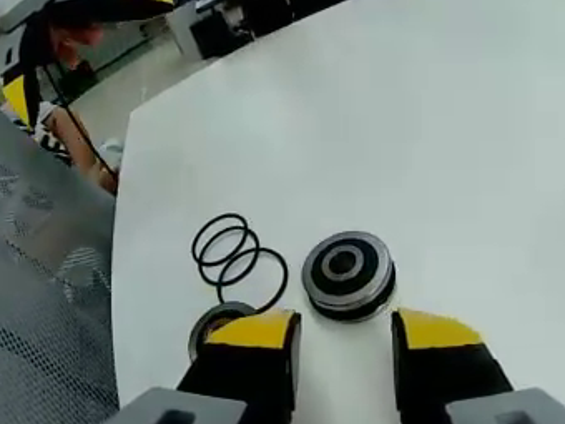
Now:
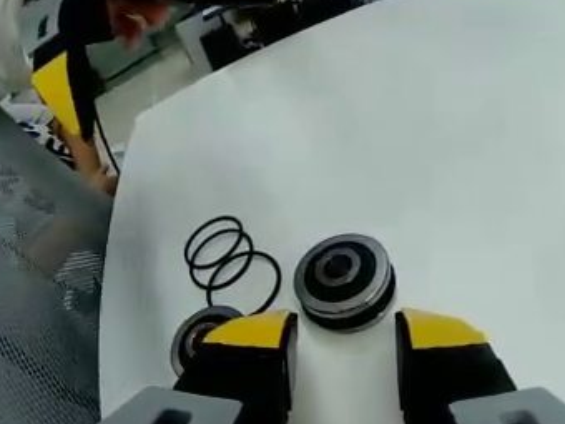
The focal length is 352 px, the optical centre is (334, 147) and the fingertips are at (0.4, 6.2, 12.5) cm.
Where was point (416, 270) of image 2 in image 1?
[414, 264]
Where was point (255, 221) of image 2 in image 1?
[259, 218]
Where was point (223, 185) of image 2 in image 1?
[224, 181]
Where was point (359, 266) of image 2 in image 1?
[362, 262]
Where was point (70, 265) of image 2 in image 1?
[71, 262]
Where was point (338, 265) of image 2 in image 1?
[342, 261]
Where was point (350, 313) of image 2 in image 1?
[355, 305]
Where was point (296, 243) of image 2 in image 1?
[301, 240]
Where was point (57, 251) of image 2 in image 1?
[58, 248]
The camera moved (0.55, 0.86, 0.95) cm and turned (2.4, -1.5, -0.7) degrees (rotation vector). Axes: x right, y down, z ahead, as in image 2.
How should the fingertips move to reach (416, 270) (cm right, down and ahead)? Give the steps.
Same point in image 1: (414, 264)
Lens distortion: too large to triangulate
Depth by eye ≈ 14.6 cm
Right of the camera ≈ 3.6 cm
Down from the camera ≈ 5.4 cm
Offset = (right, down, depth) - fingertips = (3.6, 5.4, 14.6) - (0.4, 6.2, 12.5) = (3.2, -0.8, 2.1) cm
Would the fingertips close on that exact spot? no
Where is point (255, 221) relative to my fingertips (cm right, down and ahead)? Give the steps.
Same point in image 1: (259, 218)
Lens distortion: small
Without the rotation = (259, 218) rotated by (-2.4, 1.5, 0.7) degrees = (267, 232)
Disparity in x = 267 - 255 = 12 px
Pixels from centre = 267 - 334 = -67 px
Depth = (focal length * move right - pixels from centre * move ahead) / disparity = (352 * 0.55 - (-67) * 0.95) / 12 = (193.6 - (-63.65)) / 12 = 257.25 / 12 = 21.4 cm
Right of the camera ≈ -5.0 cm
Down from the camera ≈ 4.7 cm
Offset = (right, down, depth) - fingertips = (-5.0, 4.7, 21.4) - (0.4, 6.2, 12.5) = (-5.4, -1.5, 8.9) cm
Would the fingertips close on that exact spot? no
